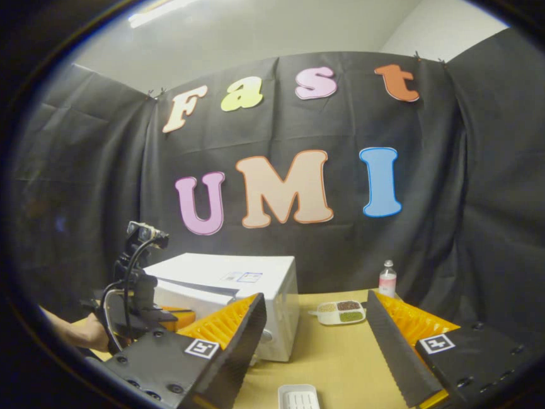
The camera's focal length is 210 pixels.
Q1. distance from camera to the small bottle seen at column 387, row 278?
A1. 53.0 centimetres

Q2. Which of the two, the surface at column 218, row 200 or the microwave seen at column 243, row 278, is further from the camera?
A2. the surface at column 218, row 200

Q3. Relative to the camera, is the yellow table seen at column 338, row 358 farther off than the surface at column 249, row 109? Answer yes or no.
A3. no

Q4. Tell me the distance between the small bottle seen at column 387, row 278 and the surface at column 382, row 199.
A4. 33.9 centimetres

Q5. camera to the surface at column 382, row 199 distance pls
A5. 68.0 centimetres

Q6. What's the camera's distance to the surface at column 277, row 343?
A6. 33.5 centimetres

